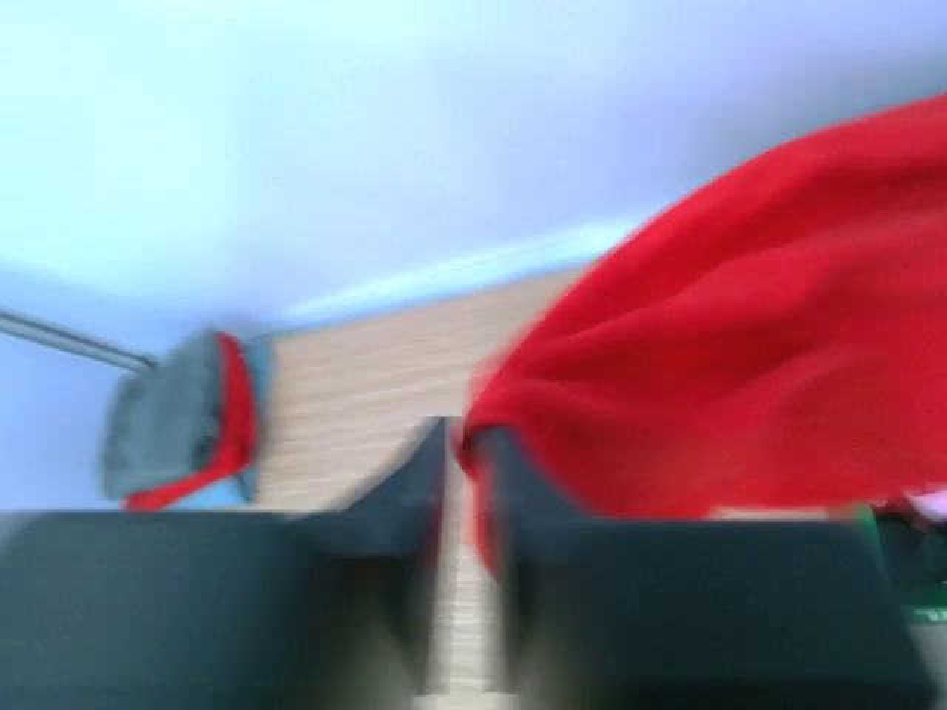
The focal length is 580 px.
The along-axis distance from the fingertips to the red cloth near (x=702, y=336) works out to 54 millimetres.
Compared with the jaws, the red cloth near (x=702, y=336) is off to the right.
